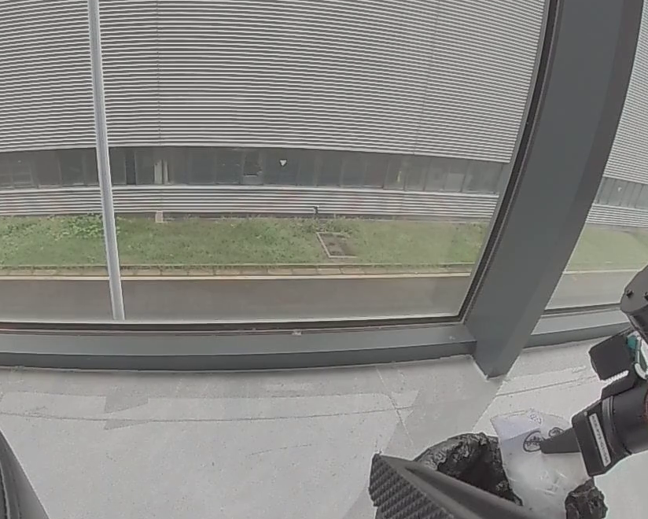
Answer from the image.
- Is distance camera to point (488, 183) smaller than 64 centimetres?
- no
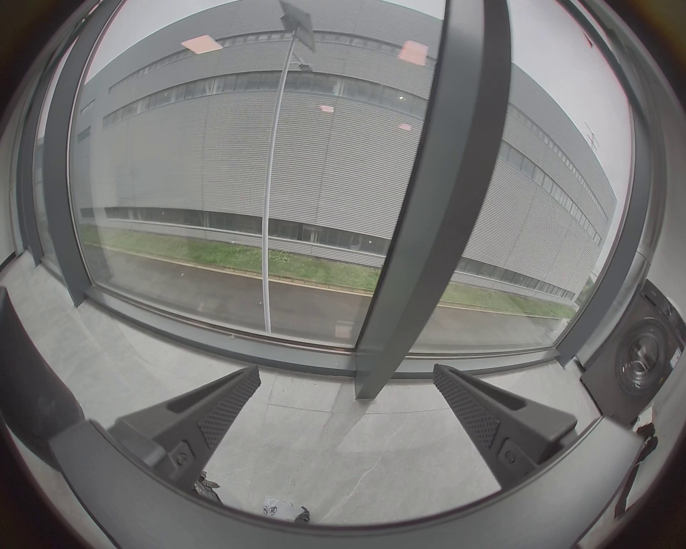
- Is distance camera to point (455, 227) smaller than 20 centimetres?
- no
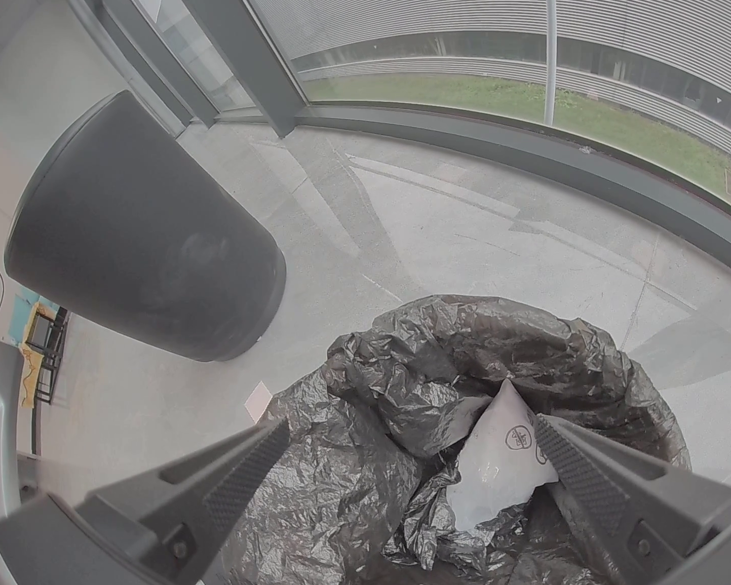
- Is distance camera to point (256, 363) smaller than 23 centimetres?
- no
